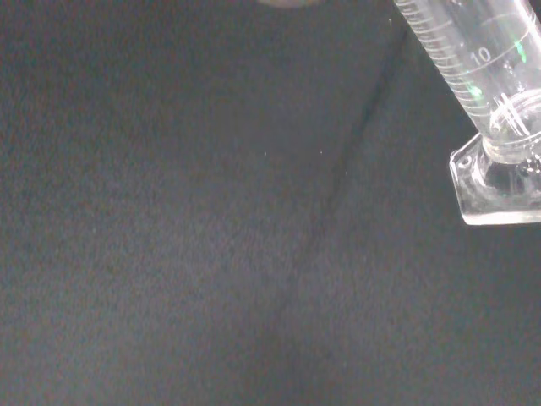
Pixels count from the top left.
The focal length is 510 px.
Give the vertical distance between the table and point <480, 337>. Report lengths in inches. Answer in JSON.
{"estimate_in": 0.0}
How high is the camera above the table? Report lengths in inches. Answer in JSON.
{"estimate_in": 11.3}
